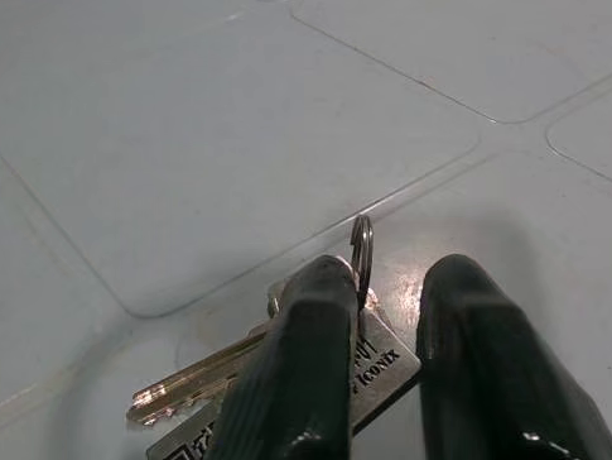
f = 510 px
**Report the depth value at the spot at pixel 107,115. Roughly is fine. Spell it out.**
one hundred fifty-eight millimetres

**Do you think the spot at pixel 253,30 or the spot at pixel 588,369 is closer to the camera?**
the spot at pixel 588,369

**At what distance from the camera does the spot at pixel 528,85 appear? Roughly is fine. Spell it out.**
one hundred fifty-one millimetres

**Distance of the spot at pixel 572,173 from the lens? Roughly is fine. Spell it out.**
one hundred twenty-five millimetres

